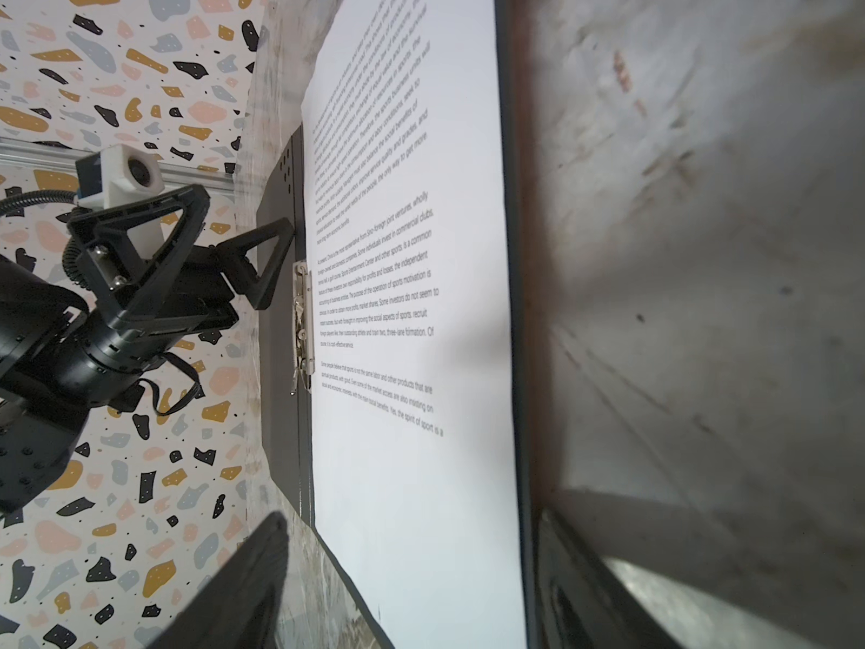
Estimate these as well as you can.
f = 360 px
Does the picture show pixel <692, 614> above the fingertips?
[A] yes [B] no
B

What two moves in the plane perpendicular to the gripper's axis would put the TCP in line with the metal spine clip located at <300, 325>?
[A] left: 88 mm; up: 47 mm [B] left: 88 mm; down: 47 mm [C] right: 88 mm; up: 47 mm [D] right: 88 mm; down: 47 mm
B

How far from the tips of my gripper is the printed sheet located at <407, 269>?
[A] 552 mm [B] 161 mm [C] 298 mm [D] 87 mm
D

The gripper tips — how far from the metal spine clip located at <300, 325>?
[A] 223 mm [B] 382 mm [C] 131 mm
A

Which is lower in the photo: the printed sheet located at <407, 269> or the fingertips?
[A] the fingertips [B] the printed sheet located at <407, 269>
A

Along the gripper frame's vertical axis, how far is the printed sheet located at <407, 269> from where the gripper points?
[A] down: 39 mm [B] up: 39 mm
B

